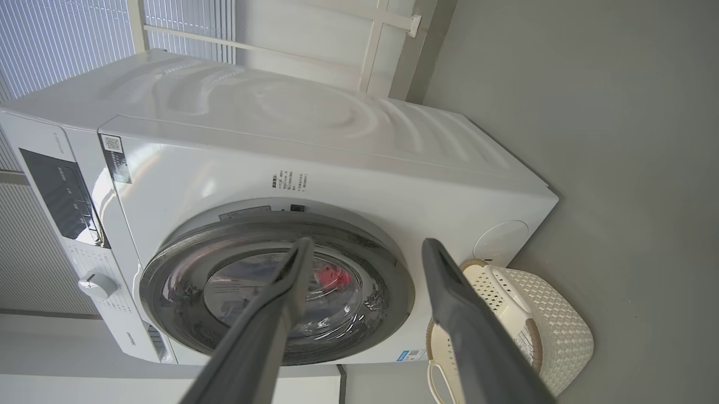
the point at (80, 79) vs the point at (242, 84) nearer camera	The point at (80, 79).
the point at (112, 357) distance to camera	65 inches.
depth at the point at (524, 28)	24 inches.
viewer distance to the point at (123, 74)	18 inches.
